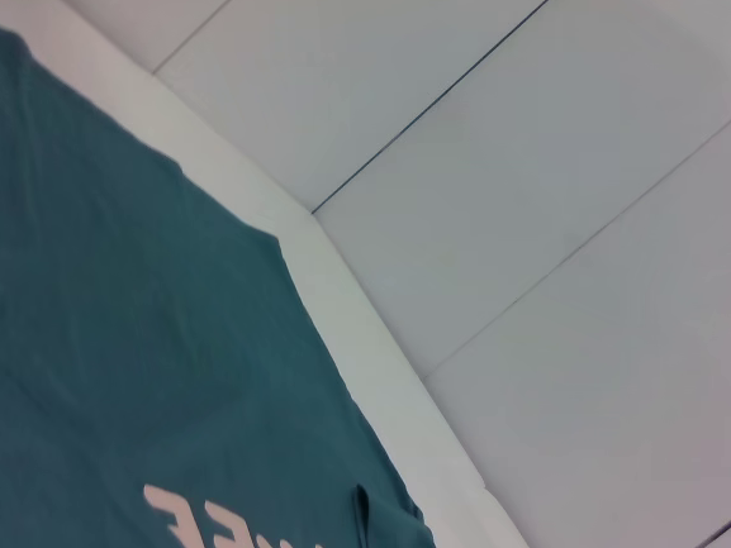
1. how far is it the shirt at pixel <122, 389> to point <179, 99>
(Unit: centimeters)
75.9 centimetres
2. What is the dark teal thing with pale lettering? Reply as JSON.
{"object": "fabric item, possibly a shirt"}
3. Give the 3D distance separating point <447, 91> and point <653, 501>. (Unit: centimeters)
71.6 centimetres
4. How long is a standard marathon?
A standard marathon is about 42.2 kilometres long.
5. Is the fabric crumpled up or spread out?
The fabric is spread out mostly flat.
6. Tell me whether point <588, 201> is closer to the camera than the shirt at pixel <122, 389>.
no
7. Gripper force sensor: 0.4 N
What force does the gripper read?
The gripper force sensor reads 0.4 N.
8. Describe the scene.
A dark teal piece of fabric, possibly a shirt, fills the left and lower part of the view, with some pale lettering near the bottom edge. It lies against a plain whitish surface. Beyond that are large pale grey panels separated by thin straight seams.
